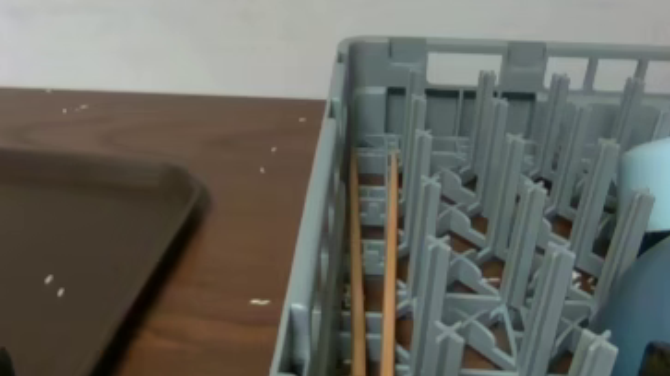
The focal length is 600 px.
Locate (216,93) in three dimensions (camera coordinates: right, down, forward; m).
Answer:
(-0.124, -0.100, 0.628)

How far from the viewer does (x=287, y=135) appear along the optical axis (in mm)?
549

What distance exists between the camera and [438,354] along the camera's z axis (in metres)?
0.214

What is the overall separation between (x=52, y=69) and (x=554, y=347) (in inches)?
22.31

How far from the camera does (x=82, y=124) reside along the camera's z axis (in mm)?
564

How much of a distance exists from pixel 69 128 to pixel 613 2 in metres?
0.517

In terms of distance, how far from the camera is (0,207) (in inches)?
17.22

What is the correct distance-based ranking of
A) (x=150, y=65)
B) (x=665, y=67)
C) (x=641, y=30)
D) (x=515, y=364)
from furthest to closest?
(x=150, y=65) → (x=641, y=30) → (x=665, y=67) → (x=515, y=364)

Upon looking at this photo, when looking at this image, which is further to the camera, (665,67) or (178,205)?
(665,67)

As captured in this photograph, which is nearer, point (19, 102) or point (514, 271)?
point (514, 271)

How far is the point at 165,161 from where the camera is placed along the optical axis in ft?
1.582

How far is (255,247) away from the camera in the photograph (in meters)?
0.406

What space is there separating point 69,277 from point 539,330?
278mm

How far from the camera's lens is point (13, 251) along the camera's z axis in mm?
394

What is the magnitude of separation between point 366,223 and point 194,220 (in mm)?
125

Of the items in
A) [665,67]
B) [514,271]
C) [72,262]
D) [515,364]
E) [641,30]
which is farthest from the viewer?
[641,30]

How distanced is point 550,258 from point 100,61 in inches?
20.40

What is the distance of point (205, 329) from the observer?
341mm

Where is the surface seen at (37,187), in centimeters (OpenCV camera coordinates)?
(-23.1, -0.1, 46.1)

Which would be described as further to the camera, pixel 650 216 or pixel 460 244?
pixel 460 244

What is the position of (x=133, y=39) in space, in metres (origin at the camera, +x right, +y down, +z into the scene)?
(-0.205, -0.152, 0.605)

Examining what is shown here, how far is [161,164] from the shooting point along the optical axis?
0.479 meters

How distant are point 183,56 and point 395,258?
0.361 meters
